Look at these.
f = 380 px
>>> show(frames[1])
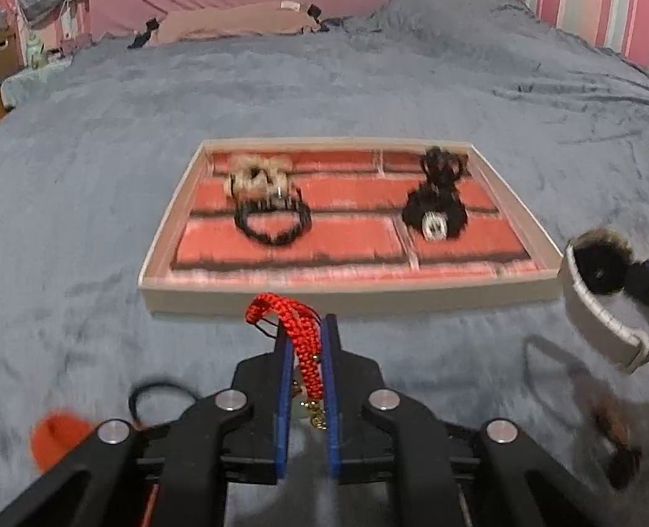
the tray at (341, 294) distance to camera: 25.2 cm.
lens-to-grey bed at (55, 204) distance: 36.9 cm.
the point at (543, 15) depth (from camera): 123.7 cm.
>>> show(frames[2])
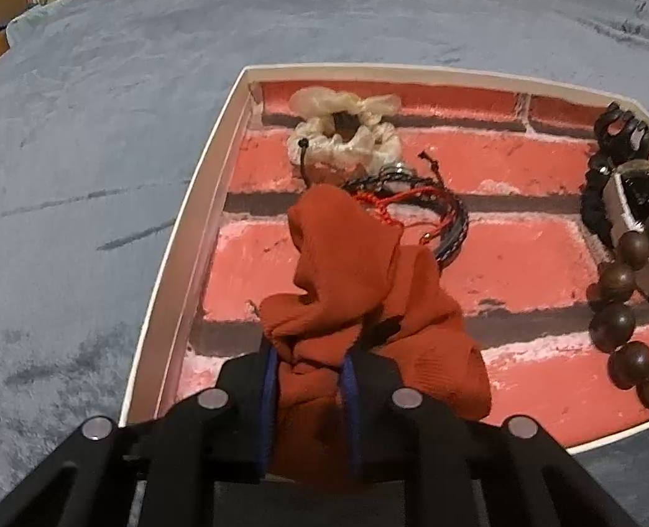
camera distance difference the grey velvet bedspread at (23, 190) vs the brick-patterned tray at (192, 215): 5.3 cm.
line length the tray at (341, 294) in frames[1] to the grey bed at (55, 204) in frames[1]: 36.0 cm.
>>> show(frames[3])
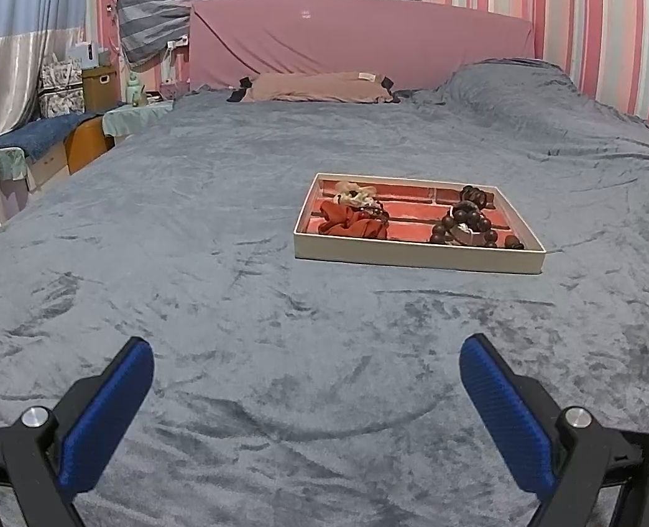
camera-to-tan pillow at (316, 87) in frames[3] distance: 168.2 cm.
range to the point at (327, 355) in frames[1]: 9.7 cm.
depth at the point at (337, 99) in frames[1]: 64.2 cm.
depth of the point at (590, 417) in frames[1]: 20.4 cm.
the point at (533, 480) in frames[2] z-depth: 5.2 cm.
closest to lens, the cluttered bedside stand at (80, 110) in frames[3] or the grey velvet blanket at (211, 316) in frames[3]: The grey velvet blanket.
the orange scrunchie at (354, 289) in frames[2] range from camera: 9.8 cm.
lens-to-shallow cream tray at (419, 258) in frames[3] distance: 46.2 cm.
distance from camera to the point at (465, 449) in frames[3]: 24.9 cm.
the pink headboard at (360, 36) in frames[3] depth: 177.2 cm.
